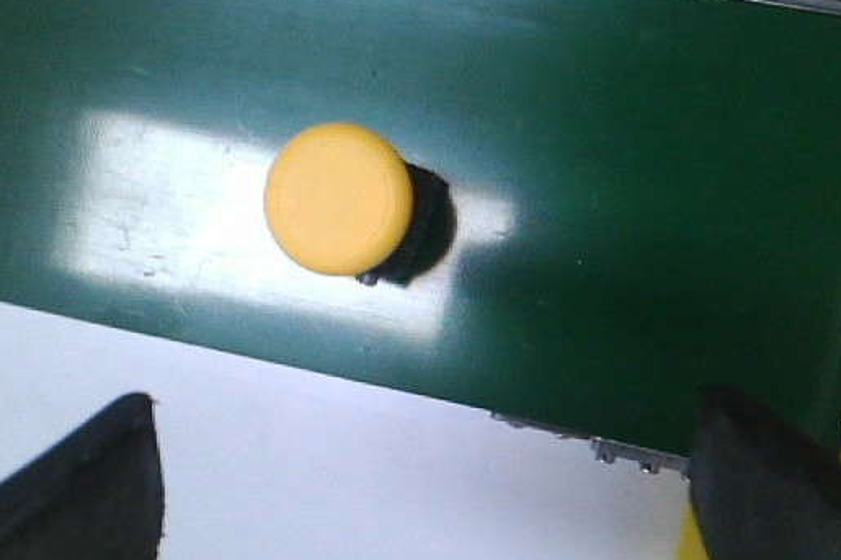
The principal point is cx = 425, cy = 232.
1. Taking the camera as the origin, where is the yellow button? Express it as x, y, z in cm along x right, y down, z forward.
(-2.2, -1.0, 20.0)
